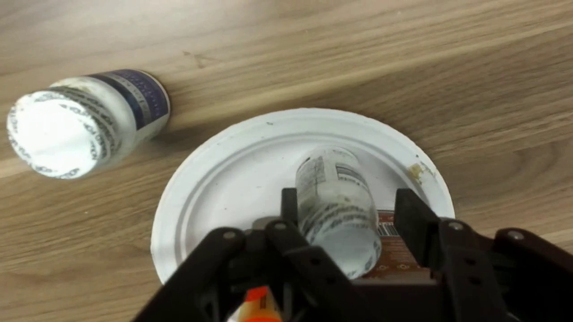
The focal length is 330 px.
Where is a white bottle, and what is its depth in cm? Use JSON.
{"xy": [78, 123], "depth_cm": 13.9}
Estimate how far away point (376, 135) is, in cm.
20.6
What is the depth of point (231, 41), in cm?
20.6
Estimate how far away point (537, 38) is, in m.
0.206
